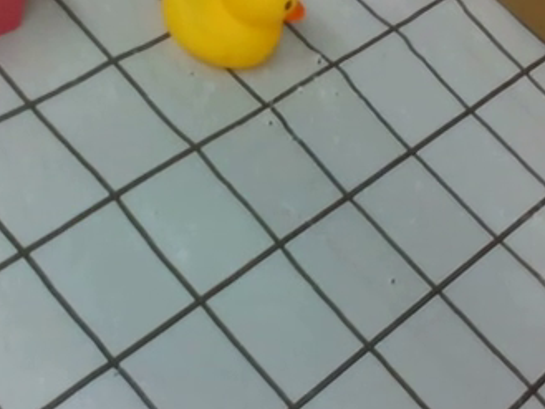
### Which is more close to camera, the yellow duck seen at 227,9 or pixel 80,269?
Pixel 80,269

